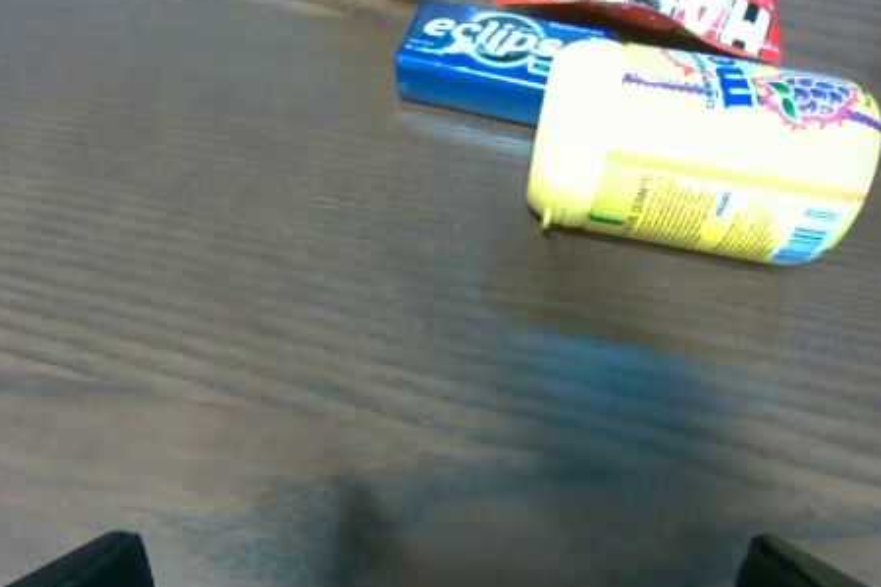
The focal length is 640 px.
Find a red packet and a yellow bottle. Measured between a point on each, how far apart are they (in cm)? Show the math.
Red packet: pixel (728, 16), depth: about 24.6 cm
Yellow bottle: pixel (705, 154), depth: about 17.4 cm
Difference in the image plane: about 8.5 cm
Depth difference = 24.6 - 17.4 = 7.2 cm
Straight-line distance = sqrt(difference in the image plane^2 + depth difference^2) = sqrt(8.5^2 + 7.2^2) = 11.1 cm
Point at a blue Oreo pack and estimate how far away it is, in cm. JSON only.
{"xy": [475, 53], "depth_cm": 23.0}
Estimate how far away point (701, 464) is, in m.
0.183
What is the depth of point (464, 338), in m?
0.201
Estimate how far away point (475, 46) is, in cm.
23.1
